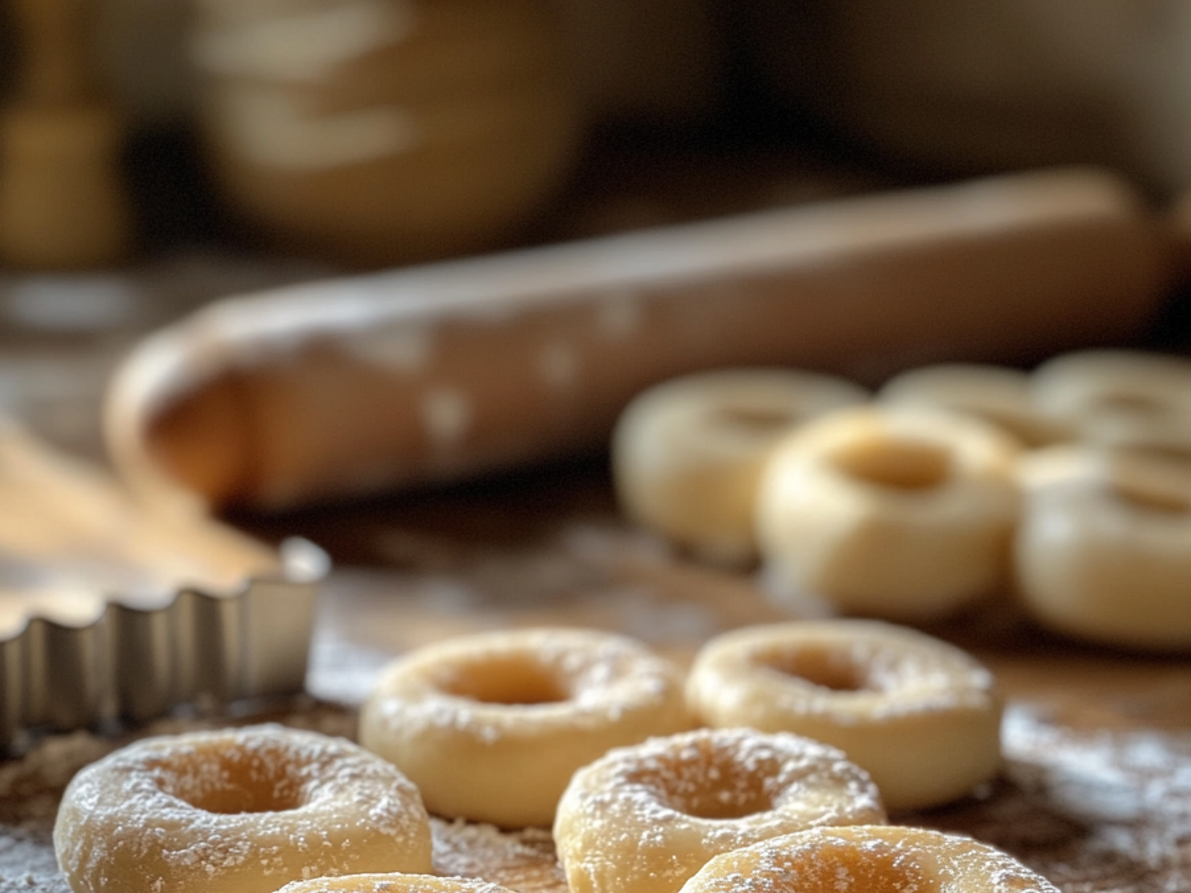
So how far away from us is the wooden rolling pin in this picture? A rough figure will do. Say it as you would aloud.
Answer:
six hundred ninety-seven millimetres
